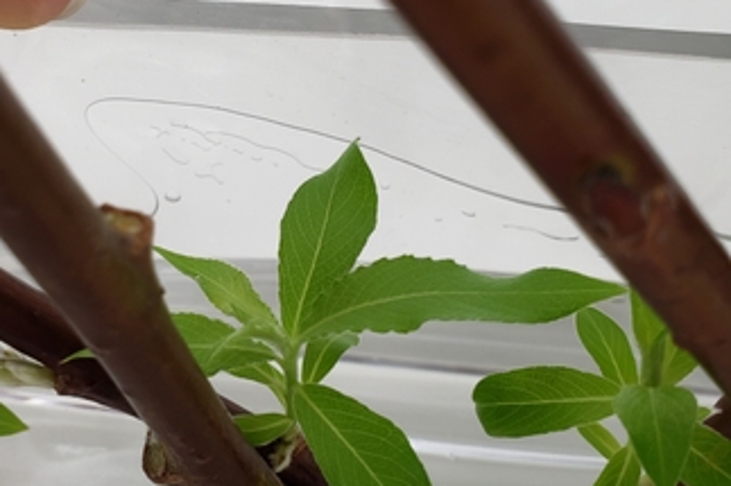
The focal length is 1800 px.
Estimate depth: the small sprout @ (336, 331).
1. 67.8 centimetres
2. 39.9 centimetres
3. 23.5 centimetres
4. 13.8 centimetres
3. 23.5 centimetres
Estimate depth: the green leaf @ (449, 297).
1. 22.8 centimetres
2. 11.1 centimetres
1. 22.8 centimetres
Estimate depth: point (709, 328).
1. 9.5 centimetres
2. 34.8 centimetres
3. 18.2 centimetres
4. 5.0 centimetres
3. 18.2 centimetres
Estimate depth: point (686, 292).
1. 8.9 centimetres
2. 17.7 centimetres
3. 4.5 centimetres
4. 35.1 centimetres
2. 17.7 centimetres
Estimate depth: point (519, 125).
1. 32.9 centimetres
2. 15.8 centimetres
2. 15.8 centimetres
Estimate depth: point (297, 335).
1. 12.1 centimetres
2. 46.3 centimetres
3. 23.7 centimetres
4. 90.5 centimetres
3. 23.7 centimetres
